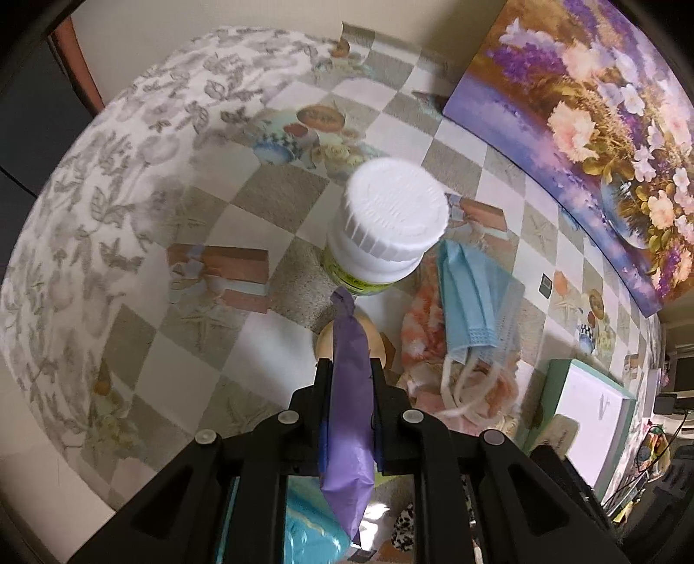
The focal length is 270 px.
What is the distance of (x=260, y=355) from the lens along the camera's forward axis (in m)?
0.19

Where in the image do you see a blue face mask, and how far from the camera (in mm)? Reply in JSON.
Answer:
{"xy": [473, 300], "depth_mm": 151}

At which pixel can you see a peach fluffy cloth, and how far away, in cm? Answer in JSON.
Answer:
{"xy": [419, 326], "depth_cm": 18.5}

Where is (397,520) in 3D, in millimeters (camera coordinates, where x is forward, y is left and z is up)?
(166, -44, -191)

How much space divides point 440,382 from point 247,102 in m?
0.34

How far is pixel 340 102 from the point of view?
0.799 feet

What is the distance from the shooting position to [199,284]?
19.0 cm

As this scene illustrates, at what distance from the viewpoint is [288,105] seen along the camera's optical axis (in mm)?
233

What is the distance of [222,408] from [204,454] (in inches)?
5.36

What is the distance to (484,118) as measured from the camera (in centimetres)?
23.9

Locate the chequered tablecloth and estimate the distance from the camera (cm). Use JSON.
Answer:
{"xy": [217, 208], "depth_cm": 20.2}

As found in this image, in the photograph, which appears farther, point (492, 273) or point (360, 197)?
point (492, 273)

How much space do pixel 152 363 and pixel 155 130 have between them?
10.36 inches

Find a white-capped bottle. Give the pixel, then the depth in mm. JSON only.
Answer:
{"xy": [386, 217], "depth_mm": 109}

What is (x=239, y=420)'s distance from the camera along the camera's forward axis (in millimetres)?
177

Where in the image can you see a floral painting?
[586,130]

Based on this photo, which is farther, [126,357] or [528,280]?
[528,280]

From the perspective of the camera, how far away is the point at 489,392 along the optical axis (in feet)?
0.45

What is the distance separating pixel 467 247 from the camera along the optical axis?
18.1cm

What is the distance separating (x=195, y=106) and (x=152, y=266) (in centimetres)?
20.6

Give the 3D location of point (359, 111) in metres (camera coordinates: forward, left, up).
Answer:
(0.244, -0.015, 0.208)

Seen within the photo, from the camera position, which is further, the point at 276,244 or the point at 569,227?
the point at 569,227
